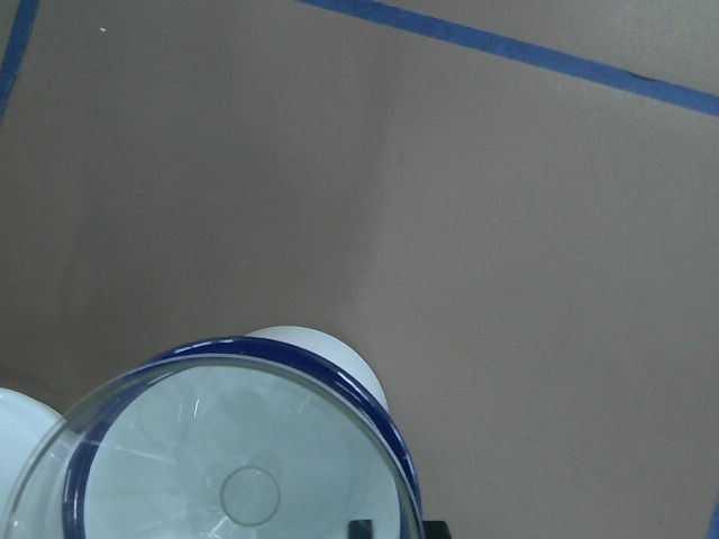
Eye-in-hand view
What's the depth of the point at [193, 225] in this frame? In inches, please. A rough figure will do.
10 inches
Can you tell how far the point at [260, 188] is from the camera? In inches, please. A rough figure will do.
10 inches
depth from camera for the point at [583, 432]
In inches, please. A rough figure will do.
10 inches
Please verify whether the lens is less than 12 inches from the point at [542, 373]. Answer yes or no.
yes
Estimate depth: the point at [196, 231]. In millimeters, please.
254 millimeters
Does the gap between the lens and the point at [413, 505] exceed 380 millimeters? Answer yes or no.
no
